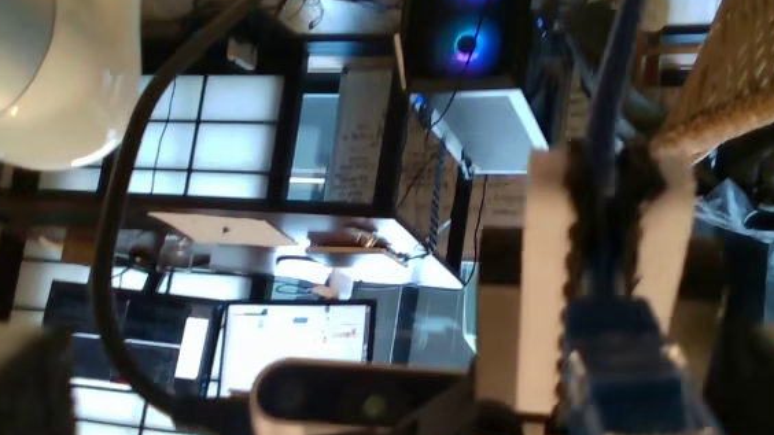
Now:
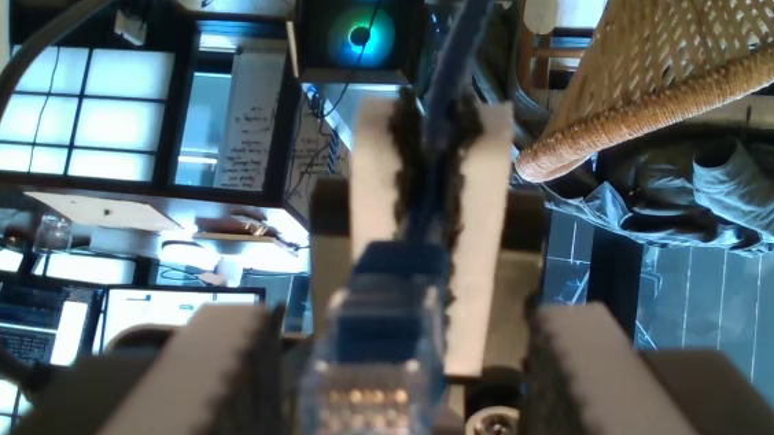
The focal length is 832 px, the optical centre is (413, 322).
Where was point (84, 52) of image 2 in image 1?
[199, 79]
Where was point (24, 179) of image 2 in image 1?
[147, 200]
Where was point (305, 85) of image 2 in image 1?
[413, 96]
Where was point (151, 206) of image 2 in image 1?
[267, 222]
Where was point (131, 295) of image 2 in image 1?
[248, 310]
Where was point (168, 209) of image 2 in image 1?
[282, 224]
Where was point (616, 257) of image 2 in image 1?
[739, 259]
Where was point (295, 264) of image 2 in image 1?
[405, 274]
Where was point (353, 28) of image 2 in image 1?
[459, 37]
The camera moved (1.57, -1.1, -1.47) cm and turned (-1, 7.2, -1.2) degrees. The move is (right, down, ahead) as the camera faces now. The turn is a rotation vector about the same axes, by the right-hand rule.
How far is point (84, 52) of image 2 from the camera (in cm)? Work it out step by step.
Match in image 1: (199, 79)
Lens distortion: small
Without the rotation = (199, 79) rotated by (1, -7.2, 1.2) degrees = (87, 47)
Shift in y = 47 - 52 = -5 px, too small to triangulate
Depth ≈ 252.0 cm
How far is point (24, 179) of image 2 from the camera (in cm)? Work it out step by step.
Match in image 1: (147, 200)
Lens distortion: small
Without the rotation = (147, 200) rotated by (1, -7.2, 1.2) degrees = (28, 172)
Shift in y = 172 - 179 = -7 px, too small to triangulate
Depth ≈ 174.5 cm
